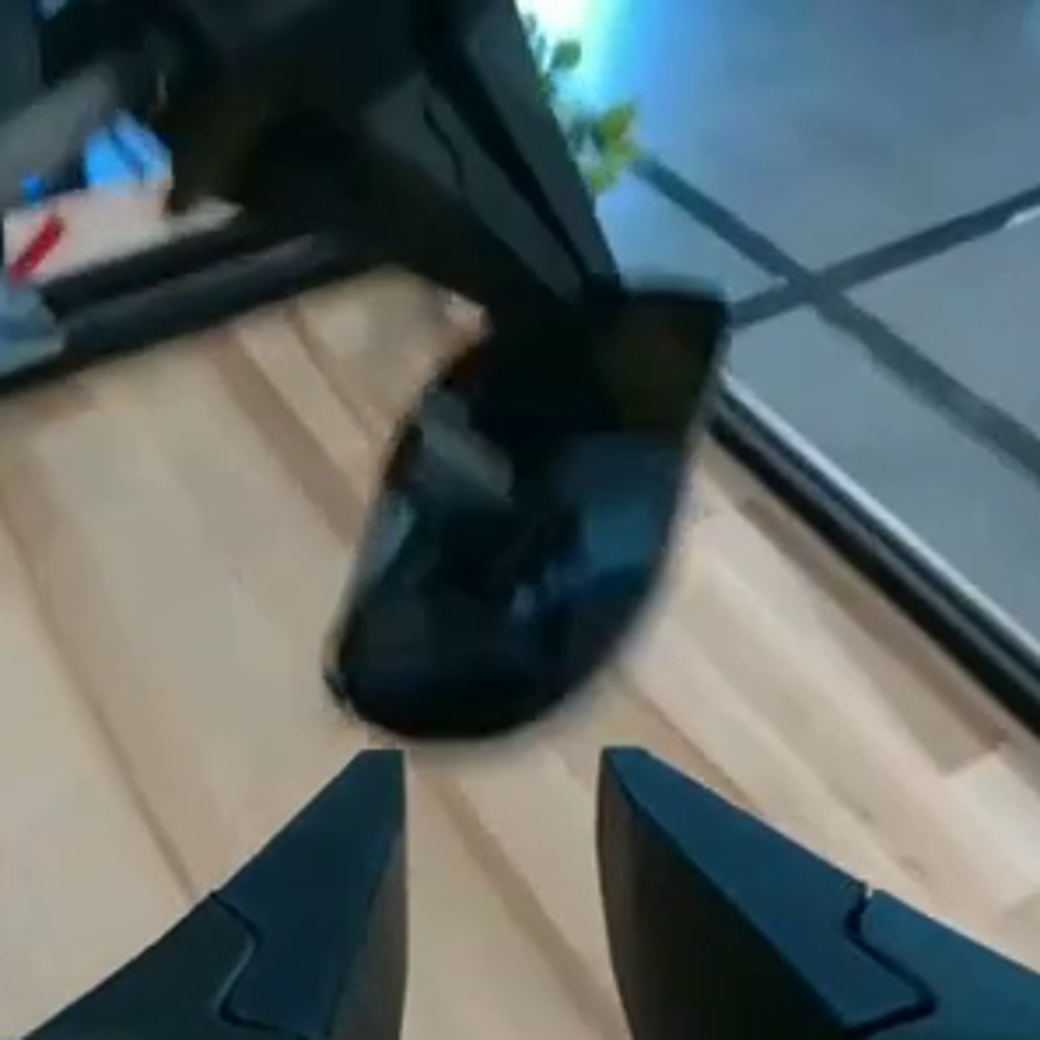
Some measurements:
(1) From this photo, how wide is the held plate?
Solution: Approx. 0.058 meters.
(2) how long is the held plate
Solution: Approx. 0.088 meters.
